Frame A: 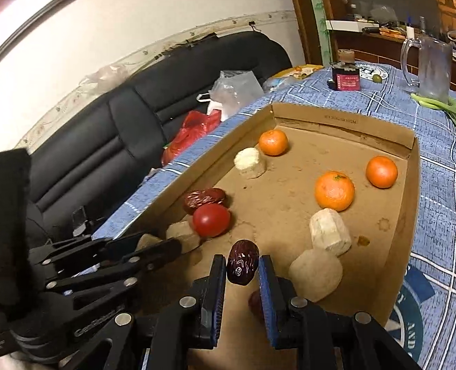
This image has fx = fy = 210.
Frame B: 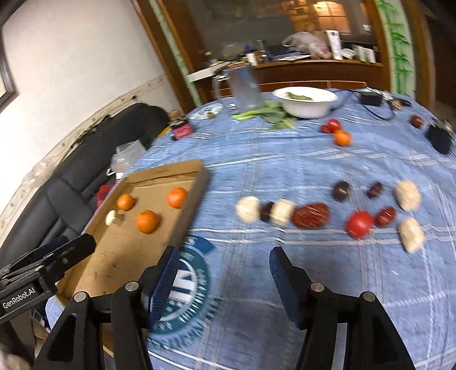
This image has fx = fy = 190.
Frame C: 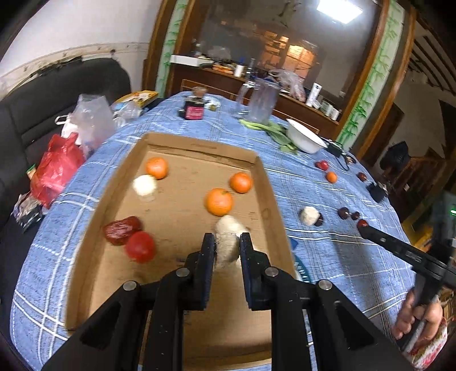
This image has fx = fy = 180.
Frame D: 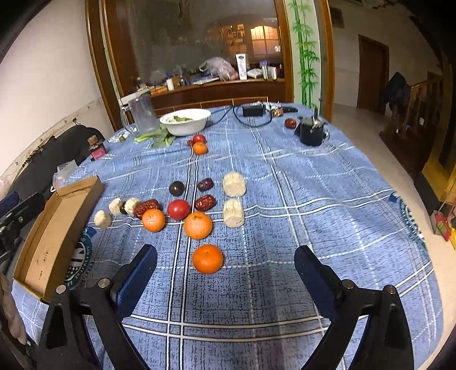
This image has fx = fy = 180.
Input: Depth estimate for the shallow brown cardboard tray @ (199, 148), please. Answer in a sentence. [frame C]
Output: The range from the camera to the shallow brown cardboard tray @ (199, 148) is 29.2 centimetres.
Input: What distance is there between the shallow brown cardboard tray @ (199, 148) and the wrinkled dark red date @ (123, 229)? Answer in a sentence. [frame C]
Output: Taking depth into account, the shallow brown cardboard tray @ (199, 148) and the wrinkled dark red date @ (123, 229) are 19.0 centimetres apart.
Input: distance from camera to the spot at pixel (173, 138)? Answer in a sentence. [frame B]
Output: The picture puts the spot at pixel (173, 138) at a depth of 51.6 centimetres.
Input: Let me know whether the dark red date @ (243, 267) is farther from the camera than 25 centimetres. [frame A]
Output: Nope.
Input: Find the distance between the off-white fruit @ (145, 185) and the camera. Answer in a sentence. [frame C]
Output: The off-white fruit @ (145, 185) is at a depth of 19.6 centimetres.
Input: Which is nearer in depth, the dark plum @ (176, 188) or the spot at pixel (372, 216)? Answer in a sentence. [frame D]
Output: Between the dark plum @ (176, 188) and the spot at pixel (372, 216), the one closer to the camera is the spot at pixel (372, 216).
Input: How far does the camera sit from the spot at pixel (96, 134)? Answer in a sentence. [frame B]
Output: The depth of the spot at pixel (96, 134) is 101.0 centimetres.
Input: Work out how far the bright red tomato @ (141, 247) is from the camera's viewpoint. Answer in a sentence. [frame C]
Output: The distance from the camera to the bright red tomato @ (141, 247) is 14.1 centimetres.
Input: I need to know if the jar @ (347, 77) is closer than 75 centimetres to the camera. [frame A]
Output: Yep.
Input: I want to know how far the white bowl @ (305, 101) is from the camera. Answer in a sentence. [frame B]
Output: The camera sees the white bowl @ (305, 101) at a depth of 33.7 centimetres.
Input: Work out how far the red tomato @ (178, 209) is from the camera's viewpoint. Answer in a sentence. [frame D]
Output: The red tomato @ (178, 209) lies at roughly 24.1 centimetres from the camera.
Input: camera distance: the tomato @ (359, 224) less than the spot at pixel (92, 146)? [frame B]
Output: Yep.
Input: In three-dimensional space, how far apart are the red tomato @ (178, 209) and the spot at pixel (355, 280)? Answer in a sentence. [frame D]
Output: The vector from the red tomato @ (178, 209) to the spot at pixel (355, 280) has a length of 24.9 centimetres.
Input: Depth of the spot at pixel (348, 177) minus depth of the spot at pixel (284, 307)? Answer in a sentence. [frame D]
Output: Taking the spot at pixel (284, 307) as the reference, the spot at pixel (348, 177) is farther away by 12.4 centimetres.
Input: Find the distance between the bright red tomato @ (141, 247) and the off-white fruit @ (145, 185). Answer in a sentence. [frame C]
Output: The Euclidean distance from the bright red tomato @ (141, 247) to the off-white fruit @ (145, 185) measures 8.3 centimetres.
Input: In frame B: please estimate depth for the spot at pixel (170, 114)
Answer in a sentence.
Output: The picture puts the spot at pixel (170, 114) at a depth of 46.6 centimetres.
